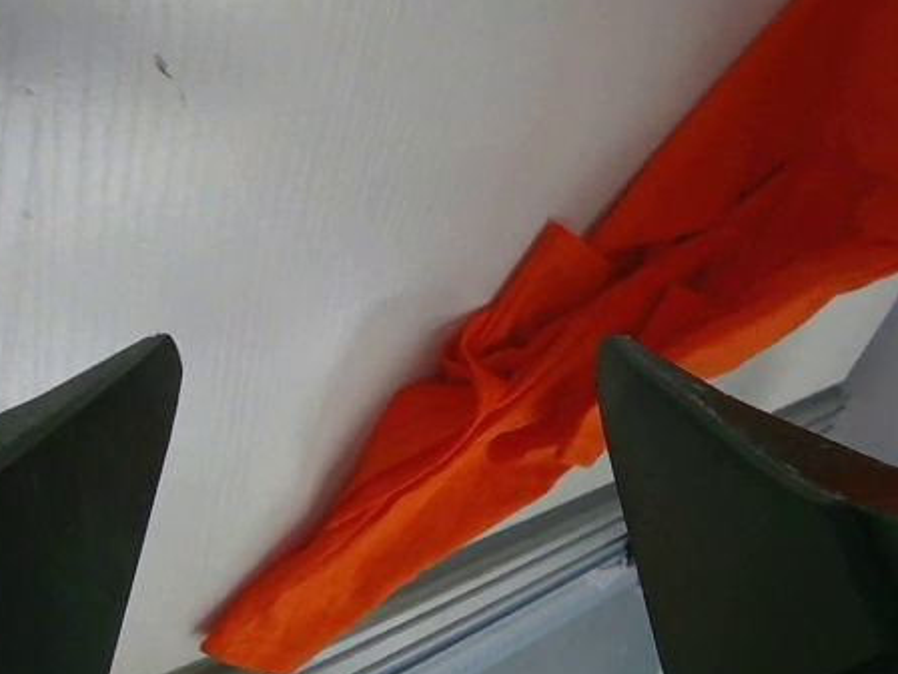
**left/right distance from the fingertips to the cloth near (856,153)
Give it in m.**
About 0.22 meters to the right, I think.

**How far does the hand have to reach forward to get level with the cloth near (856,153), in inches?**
7 inches in the pointing direction.

